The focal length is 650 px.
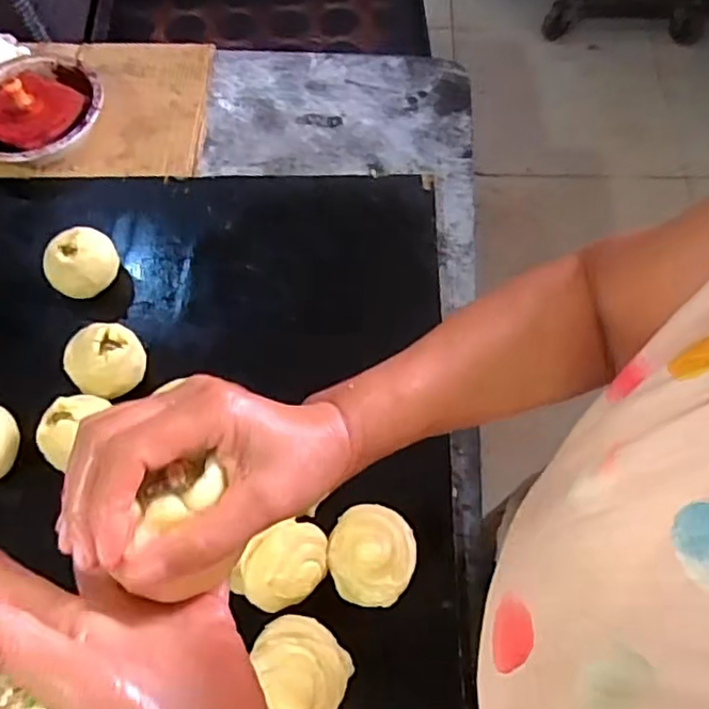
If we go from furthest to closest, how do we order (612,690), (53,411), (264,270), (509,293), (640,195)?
1. (640,195)
2. (264,270)
3. (53,411)
4. (509,293)
5. (612,690)

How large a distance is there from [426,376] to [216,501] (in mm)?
135

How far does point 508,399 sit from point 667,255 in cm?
11.3

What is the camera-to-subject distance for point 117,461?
255mm

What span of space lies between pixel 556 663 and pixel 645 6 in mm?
2226

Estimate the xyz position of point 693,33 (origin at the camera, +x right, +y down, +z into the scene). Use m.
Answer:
(1.079, -1.022, 2.057)

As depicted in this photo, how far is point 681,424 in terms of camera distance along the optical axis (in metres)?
0.261

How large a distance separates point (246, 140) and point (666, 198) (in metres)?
1.344

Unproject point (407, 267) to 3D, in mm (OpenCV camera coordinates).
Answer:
(64, -105, 777)

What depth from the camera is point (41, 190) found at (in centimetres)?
82.5

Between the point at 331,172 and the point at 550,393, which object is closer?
the point at 550,393

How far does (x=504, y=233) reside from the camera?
67.56 inches

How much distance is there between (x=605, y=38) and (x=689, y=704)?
225.0cm

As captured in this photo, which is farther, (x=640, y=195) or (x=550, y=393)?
(x=640, y=195)

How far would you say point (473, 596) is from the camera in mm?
609

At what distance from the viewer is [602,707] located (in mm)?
257

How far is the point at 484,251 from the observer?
66.57 inches

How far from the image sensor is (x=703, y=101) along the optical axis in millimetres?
1934

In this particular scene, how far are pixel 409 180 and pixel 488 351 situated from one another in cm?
51.5

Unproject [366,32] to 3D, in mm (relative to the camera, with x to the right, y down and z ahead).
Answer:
(22, -589, 1182)

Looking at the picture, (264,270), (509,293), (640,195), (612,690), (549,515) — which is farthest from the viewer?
(640,195)

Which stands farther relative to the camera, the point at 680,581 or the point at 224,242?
the point at 224,242

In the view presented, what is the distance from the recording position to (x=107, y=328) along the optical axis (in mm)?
667
